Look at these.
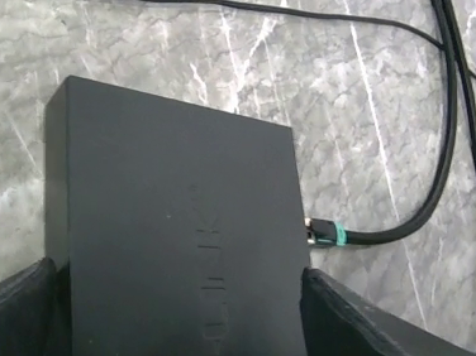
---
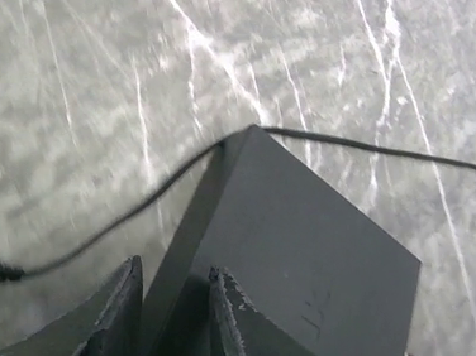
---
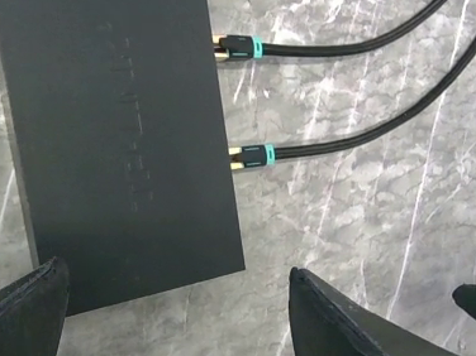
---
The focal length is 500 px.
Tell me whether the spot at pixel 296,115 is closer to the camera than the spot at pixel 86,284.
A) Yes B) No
B) No
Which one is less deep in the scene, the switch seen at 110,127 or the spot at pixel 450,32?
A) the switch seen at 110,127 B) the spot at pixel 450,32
A) the switch seen at 110,127
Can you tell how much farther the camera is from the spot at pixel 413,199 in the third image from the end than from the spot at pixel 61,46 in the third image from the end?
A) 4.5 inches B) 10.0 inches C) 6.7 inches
A) 4.5 inches
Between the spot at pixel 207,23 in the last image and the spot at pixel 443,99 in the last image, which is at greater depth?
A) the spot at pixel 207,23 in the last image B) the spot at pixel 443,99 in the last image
B) the spot at pixel 443,99 in the last image
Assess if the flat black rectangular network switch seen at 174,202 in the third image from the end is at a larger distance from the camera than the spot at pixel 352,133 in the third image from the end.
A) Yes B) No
B) No
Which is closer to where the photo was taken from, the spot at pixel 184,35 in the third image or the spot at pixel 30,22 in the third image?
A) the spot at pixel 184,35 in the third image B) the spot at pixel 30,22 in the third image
B) the spot at pixel 30,22 in the third image
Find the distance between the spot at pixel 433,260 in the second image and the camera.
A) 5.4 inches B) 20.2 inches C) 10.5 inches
C) 10.5 inches
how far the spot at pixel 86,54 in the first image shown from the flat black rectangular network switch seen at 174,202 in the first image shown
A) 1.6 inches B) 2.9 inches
B) 2.9 inches
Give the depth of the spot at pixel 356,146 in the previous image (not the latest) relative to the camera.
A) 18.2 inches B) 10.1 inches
B) 10.1 inches
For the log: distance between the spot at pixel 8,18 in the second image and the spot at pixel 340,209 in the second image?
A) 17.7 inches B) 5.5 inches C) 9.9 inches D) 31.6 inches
B) 5.5 inches
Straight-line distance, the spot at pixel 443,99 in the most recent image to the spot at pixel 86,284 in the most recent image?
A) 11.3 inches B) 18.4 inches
A) 11.3 inches
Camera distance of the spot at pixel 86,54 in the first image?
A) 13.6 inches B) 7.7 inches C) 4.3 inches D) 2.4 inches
B) 7.7 inches
